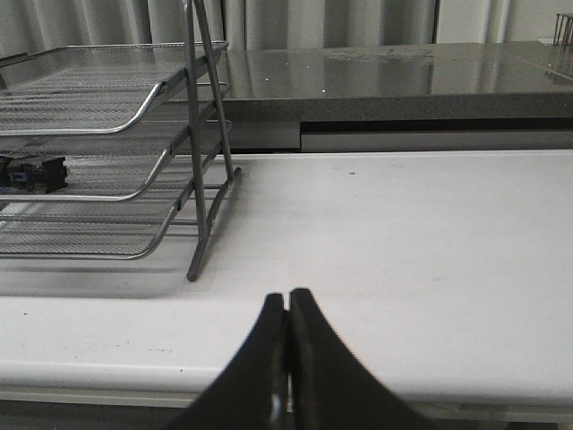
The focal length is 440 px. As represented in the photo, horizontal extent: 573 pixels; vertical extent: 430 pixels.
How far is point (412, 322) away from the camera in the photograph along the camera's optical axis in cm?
37.9

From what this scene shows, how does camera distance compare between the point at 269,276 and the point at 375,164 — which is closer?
the point at 269,276

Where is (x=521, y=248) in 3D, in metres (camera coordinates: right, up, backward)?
(0.254, -0.047, -0.474)

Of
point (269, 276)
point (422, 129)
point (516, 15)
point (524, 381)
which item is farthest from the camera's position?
point (516, 15)

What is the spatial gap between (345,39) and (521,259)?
3.557 ft

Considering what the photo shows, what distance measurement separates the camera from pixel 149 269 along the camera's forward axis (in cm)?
46.6

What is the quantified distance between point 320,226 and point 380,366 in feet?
0.720

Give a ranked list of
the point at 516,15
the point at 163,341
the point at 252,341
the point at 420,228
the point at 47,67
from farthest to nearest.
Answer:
the point at 516,15, the point at 47,67, the point at 420,228, the point at 163,341, the point at 252,341

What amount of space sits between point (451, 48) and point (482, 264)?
3.038 ft

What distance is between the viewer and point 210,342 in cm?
36.8

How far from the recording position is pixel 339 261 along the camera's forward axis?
0.465 meters

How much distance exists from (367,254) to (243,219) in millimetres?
167

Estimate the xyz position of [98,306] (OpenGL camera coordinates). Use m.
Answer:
(-0.172, -0.095, -0.414)

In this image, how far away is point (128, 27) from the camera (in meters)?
1.378

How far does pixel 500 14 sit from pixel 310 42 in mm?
542

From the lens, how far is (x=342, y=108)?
71.8 centimetres

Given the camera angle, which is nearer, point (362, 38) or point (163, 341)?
point (163, 341)

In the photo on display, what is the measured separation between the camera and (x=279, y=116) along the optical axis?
0.735 meters

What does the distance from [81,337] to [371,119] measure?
52.9cm

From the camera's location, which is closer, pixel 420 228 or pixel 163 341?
pixel 163 341

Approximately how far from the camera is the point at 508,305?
39.4cm

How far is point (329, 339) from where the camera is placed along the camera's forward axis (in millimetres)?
87

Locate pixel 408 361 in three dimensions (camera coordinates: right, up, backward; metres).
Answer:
(0.096, -0.120, -0.341)
